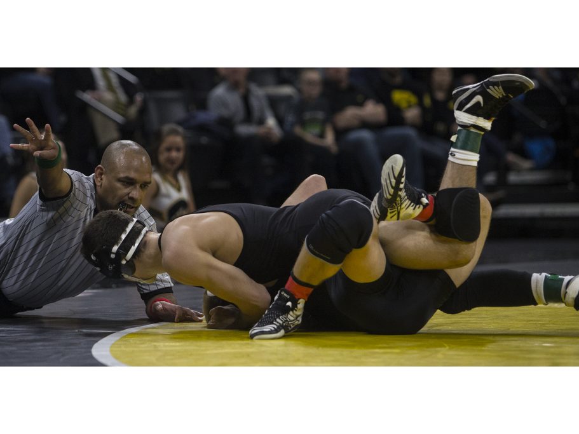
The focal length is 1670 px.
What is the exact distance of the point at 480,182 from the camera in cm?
1480

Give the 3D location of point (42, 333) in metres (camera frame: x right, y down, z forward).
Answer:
(-0.94, 0.45, 6.39)

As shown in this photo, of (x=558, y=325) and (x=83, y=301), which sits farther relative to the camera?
(x=83, y=301)

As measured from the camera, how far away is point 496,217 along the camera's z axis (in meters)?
15.4

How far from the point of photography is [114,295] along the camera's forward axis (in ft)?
29.3

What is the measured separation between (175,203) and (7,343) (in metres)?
4.76

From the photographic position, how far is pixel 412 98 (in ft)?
48.4

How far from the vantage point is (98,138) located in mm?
13271

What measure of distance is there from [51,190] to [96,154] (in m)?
6.19

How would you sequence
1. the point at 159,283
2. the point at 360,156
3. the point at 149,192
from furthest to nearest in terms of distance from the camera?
the point at 360,156
the point at 149,192
the point at 159,283

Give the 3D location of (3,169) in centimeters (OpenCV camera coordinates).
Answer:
(-228, -38, 1327)

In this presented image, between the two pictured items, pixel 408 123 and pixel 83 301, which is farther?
pixel 408 123

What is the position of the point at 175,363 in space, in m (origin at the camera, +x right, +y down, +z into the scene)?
(-0.36, 0.46, 5.24)

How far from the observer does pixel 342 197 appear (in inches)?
230

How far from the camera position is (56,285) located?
7015mm

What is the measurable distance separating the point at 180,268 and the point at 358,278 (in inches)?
23.8

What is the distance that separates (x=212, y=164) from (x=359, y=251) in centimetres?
812

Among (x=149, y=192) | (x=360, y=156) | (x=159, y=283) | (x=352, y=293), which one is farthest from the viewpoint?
(x=360, y=156)

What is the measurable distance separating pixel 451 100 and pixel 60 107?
3700 millimetres

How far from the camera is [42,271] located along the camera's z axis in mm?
6957

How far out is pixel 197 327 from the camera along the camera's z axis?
6.63 m

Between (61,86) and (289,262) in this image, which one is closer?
(289,262)

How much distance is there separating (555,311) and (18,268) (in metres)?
2.40
